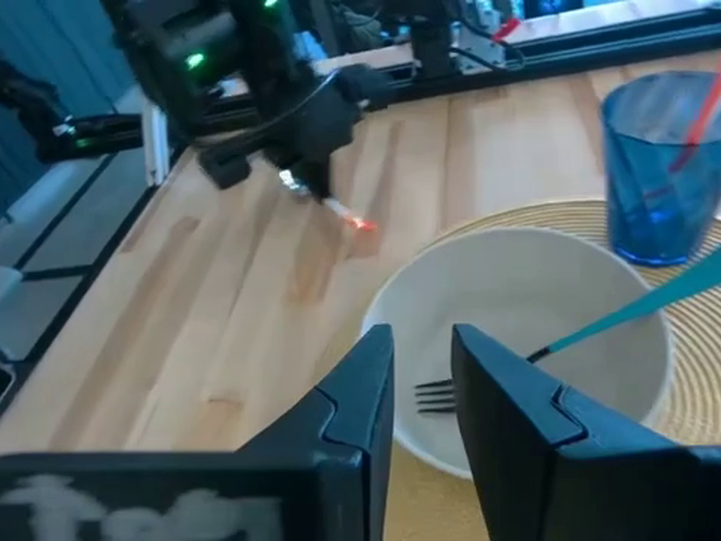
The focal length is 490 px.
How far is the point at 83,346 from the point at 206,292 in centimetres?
12.1

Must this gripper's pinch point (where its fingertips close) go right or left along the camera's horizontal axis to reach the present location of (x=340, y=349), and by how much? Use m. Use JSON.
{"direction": "left", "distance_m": 0.031}

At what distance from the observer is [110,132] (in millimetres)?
762

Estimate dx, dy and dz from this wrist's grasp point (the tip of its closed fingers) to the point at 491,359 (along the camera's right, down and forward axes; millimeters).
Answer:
(7, -2, -23)

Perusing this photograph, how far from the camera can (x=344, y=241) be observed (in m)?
0.47

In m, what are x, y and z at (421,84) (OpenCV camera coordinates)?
(0.077, -0.234, 0.611)

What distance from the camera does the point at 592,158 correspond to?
0.45 m

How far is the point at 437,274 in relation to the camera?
1.096 ft

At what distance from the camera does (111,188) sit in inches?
102.90

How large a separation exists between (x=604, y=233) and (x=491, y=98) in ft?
0.87

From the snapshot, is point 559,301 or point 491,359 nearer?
point 491,359

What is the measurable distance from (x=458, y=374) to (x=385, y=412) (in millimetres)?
28

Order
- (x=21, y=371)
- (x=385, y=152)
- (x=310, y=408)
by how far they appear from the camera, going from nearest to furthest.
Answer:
(x=310, y=408) < (x=21, y=371) < (x=385, y=152)

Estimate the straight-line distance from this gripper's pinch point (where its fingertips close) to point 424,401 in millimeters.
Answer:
224

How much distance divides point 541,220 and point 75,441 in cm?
41.2

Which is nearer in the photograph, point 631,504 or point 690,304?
point 631,504

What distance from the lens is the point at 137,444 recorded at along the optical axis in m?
0.37

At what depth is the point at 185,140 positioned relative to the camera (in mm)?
710

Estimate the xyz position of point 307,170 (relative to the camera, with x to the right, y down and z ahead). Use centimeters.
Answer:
(-5.0, -9.4, 46.5)

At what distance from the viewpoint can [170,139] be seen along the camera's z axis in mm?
689

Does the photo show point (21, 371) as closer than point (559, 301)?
No

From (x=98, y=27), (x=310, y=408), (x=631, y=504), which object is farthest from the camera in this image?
(x=98, y=27)

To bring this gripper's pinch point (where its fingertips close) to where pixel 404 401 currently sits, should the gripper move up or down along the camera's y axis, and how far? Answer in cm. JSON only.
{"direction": "down", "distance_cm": 6.7}

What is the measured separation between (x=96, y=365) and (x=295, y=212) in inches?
9.14

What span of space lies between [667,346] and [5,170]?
3192mm

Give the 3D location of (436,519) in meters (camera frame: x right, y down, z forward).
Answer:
(0.043, 0.140, 0.273)

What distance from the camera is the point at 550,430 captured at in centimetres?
6.2
